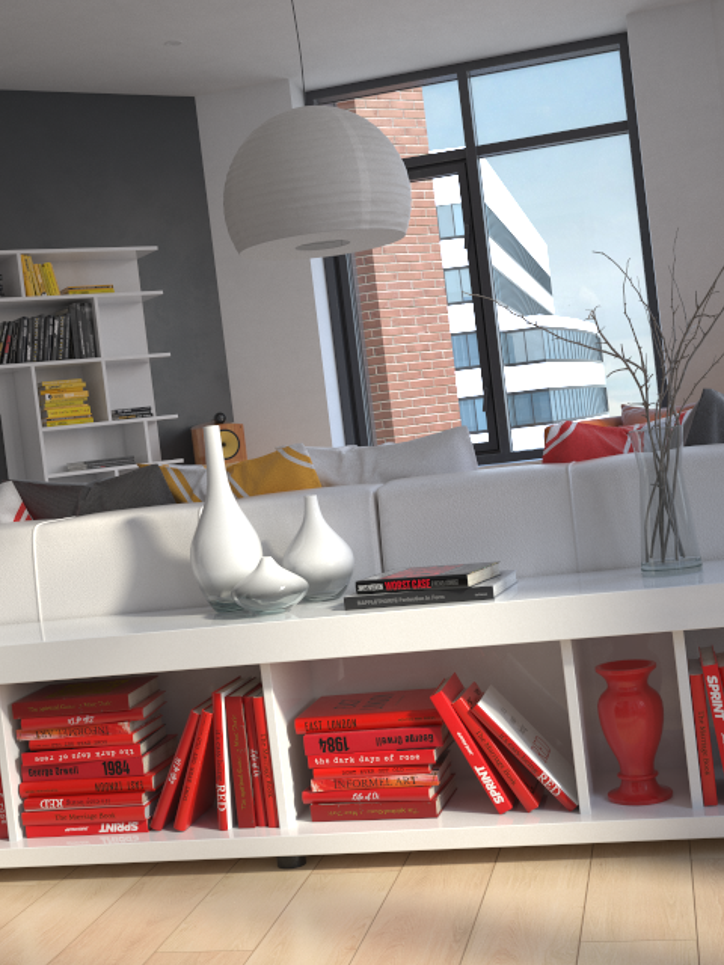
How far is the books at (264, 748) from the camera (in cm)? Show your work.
Endpoints: (257, 690), (274, 827)
Actual span ≈ 28.5 cm
Span in pixels = √((274 − 257)² + (827 − 690)²) = 138 px
Focal length ≈ 1340 px
Distance from the camera = focal length × actual span / span in pixels = 1340 × 28.5 / 138 = 276.7 cm
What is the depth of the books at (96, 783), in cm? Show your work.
Endpoints: (21, 797), (168, 771)
Actual span ≈ 32.3 cm
Span in pixels = √((168 − 21)² + (797 − 771)²) = 149 px
Distance from the camera = focal length × actual span / span in pixels = 1340 × 32.3 / 149 = 290.5 cm
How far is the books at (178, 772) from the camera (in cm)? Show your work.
Endpoints: (202, 703), (155, 831)
Actual span ≈ 28.8 cm
Span in pixels = √((202 − 155)² + (831 − 703)²) = 136 px
Distance from the camera = focal length × actual span / span in pixels = 1340 × 28.8 / 136 = 283.8 cm
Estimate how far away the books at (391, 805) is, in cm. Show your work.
Endpoints: (310, 817), (455, 790)
Actual span ≈ 30.1 cm
Span in pixels = √((455 − 310)² + (817 − 790)²) = 147 px
Distance from the camera = focal length × actual span / span in pixels = 1340 × 30.1 / 147 = 274.4 cm
